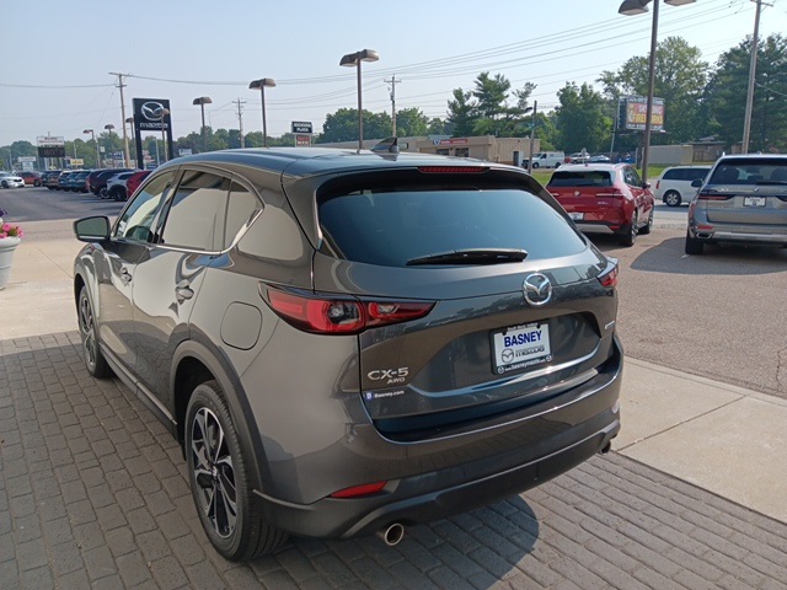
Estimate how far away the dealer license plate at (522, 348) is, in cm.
212.8
